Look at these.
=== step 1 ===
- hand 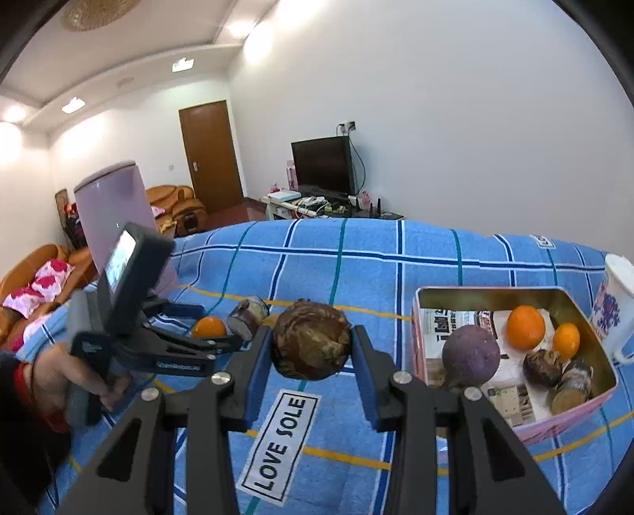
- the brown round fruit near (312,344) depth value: 11 cm
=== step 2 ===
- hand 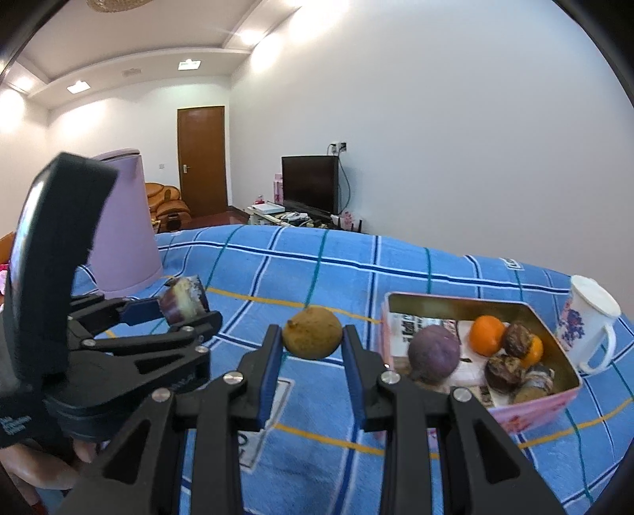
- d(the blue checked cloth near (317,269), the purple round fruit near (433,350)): 20 cm
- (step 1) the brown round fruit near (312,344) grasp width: 4 cm
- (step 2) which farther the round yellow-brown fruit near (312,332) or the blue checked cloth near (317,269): The blue checked cloth
